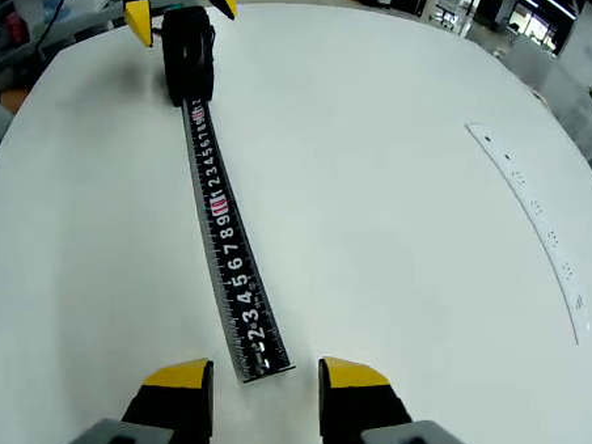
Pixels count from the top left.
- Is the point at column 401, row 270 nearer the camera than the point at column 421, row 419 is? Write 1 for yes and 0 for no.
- 0
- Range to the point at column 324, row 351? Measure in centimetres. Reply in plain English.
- I'd say 14.3 centimetres.
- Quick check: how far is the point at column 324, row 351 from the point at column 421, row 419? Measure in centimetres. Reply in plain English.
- That's roughly 8.1 centimetres.
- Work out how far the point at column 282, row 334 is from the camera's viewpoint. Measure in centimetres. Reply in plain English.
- Close to 14.5 centimetres.
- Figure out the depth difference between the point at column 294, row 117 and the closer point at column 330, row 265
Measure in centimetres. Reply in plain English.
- The gap is 6.9 centimetres.
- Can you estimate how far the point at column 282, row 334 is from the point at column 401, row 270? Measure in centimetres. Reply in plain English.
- Close to 9.0 centimetres.
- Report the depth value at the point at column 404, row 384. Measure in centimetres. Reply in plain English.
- About 13.8 centimetres.
